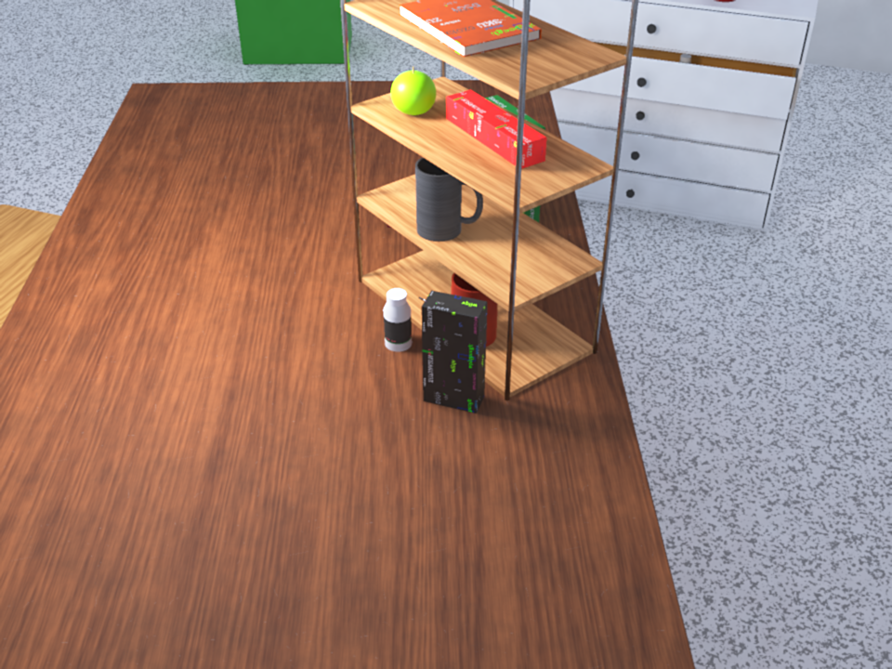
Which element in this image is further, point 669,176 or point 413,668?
point 669,176

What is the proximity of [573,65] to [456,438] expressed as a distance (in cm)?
53.5

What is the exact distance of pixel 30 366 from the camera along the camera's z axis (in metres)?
1.557

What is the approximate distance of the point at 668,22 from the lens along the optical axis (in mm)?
2836

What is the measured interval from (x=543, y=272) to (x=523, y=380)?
0.170 m

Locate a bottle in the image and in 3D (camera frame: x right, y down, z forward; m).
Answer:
(397, 321), at (-0.075, -0.021, 1.549)

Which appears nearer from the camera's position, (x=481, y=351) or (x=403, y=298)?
(x=481, y=351)

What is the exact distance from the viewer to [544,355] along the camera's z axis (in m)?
1.565

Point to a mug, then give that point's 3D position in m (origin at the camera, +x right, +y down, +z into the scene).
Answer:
[440,203], at (-0.008, -0.195, 1.488)

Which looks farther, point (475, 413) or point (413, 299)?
point (413, 299)

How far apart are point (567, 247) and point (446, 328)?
0.830 feet

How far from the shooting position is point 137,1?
4.743 m

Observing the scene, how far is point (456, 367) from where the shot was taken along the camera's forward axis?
1.430 meters

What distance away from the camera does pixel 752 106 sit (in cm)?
282.9

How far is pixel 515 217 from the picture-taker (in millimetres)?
1301

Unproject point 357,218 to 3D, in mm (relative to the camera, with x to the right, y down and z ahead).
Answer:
(-147, -192, 1660)

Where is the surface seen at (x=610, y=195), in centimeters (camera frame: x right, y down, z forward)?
(23.2, -19.5, 140.9)

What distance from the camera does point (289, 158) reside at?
6.879 feet

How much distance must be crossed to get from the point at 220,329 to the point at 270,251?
0.238m
